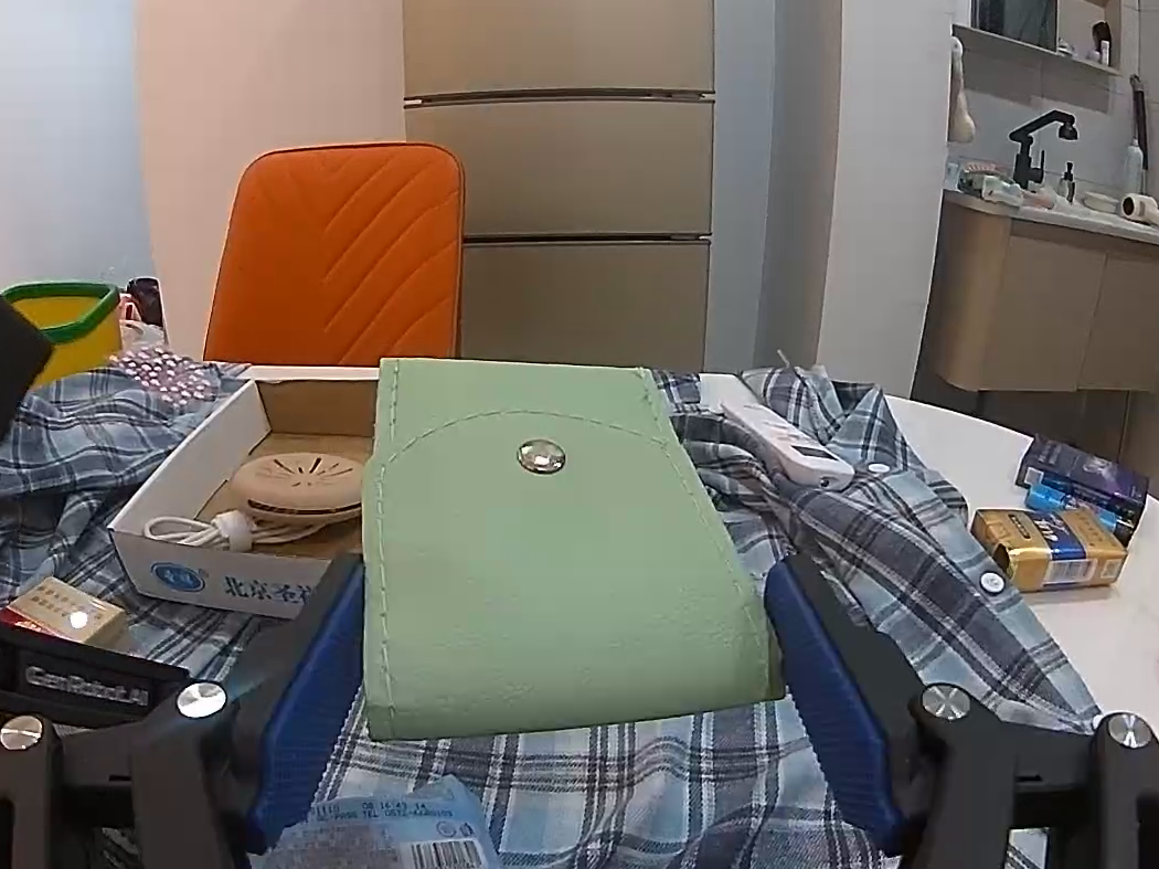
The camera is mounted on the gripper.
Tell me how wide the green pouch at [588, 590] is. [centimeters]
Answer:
6.9
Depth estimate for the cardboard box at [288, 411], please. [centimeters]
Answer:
43.5
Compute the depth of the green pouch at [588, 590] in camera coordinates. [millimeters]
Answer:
116
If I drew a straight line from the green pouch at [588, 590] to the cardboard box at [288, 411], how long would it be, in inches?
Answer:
14.8
